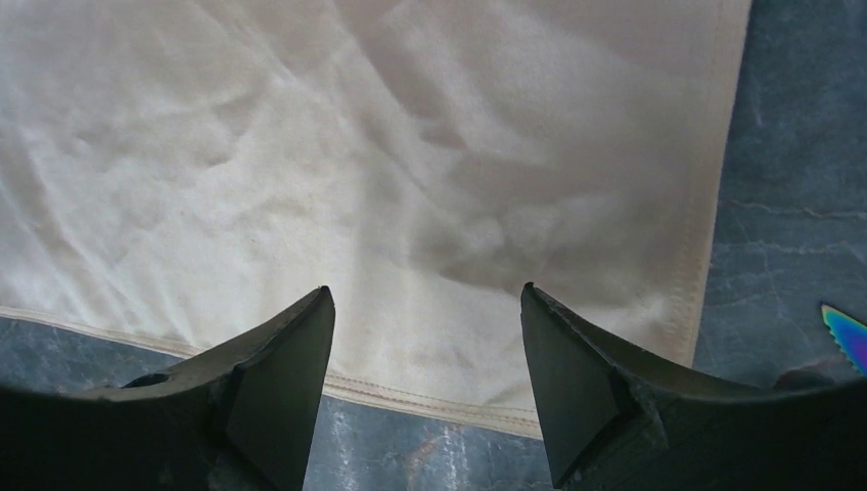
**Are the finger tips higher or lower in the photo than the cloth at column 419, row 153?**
Lower

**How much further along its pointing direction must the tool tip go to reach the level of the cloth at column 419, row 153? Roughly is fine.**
Approximately 0.05 metres

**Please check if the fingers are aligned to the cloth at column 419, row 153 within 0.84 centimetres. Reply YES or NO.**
NO

